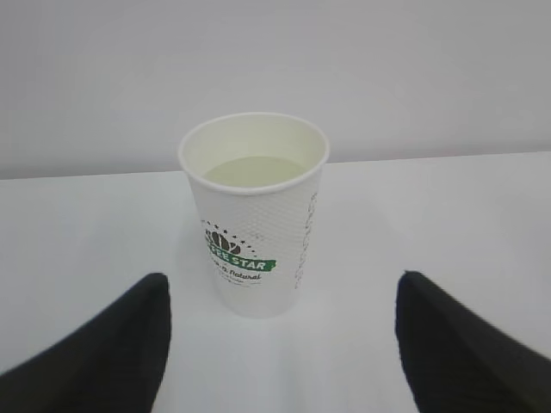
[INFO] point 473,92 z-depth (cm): 41.5
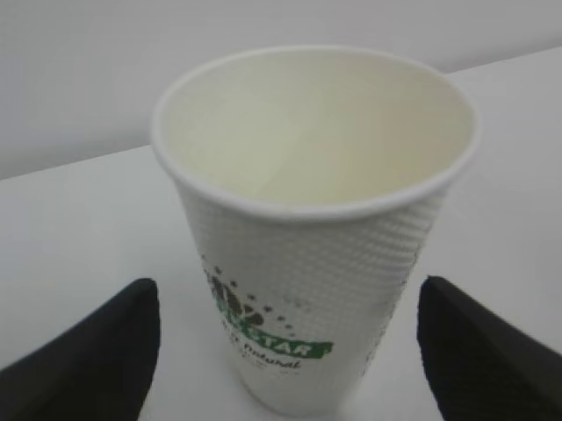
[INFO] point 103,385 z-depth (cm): 7.9
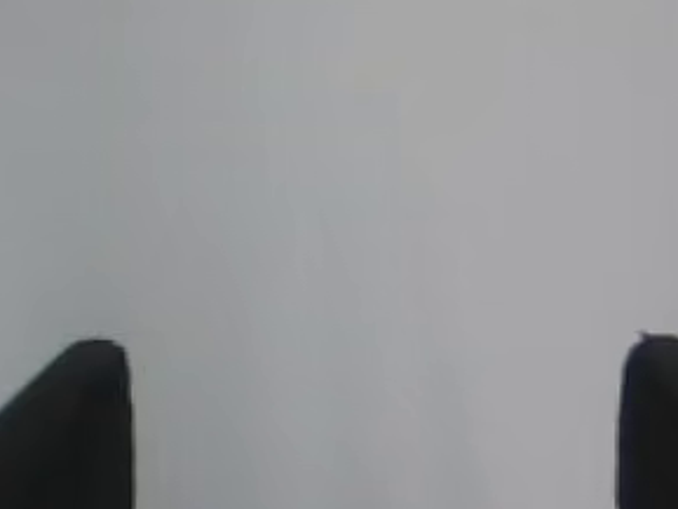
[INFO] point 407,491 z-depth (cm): 35.7
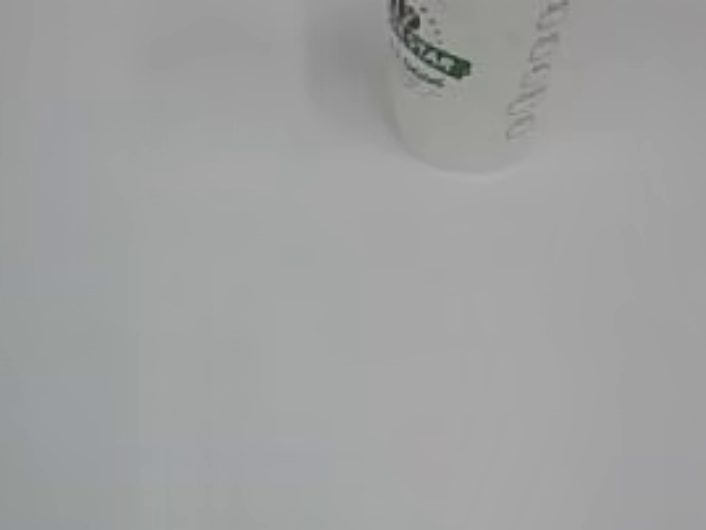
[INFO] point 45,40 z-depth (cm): 55.0
